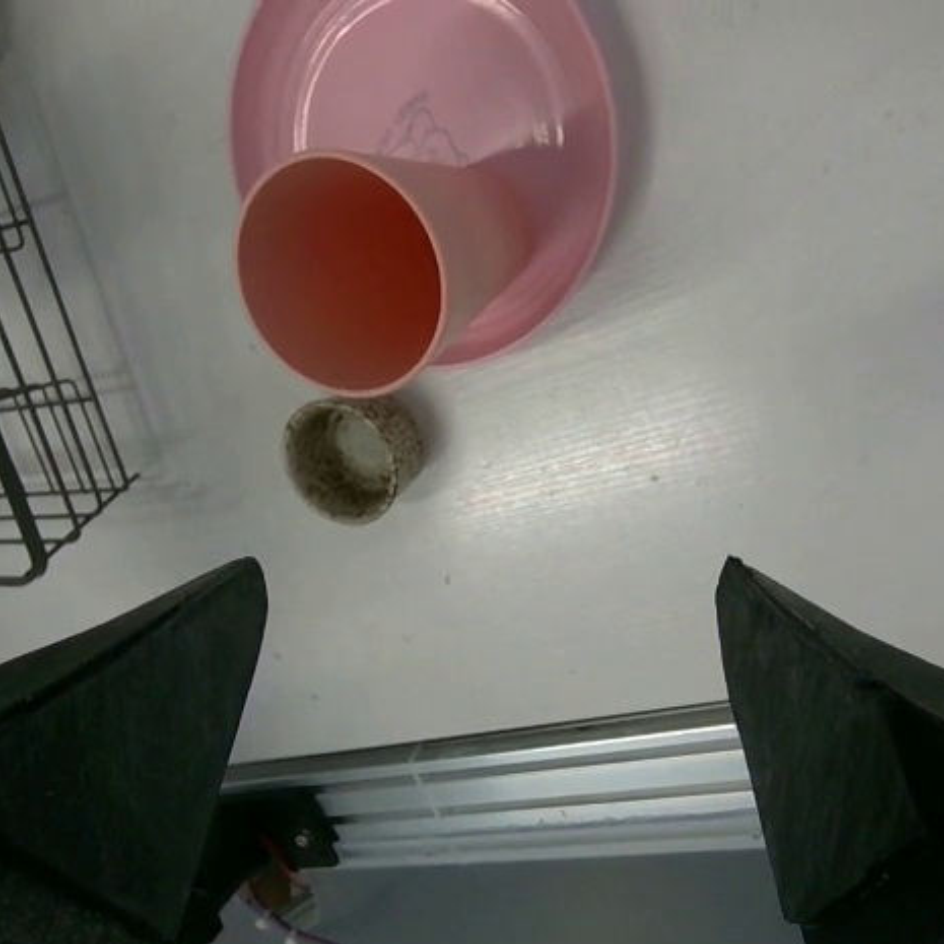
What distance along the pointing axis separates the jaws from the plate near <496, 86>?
Around 28.8 cm.
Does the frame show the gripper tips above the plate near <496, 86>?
No.
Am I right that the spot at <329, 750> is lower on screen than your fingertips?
Yes.
